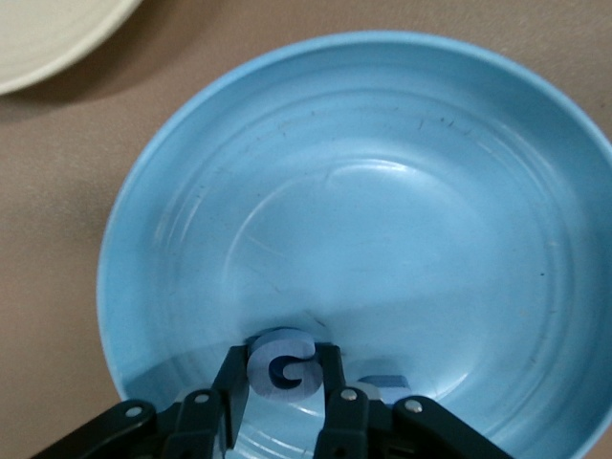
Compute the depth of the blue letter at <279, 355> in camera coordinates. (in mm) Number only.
148
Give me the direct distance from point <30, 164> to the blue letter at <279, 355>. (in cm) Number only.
13
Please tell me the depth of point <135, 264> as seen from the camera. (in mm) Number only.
138
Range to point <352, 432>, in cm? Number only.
9
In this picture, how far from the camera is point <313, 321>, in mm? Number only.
157
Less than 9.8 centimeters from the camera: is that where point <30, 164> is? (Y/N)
N.
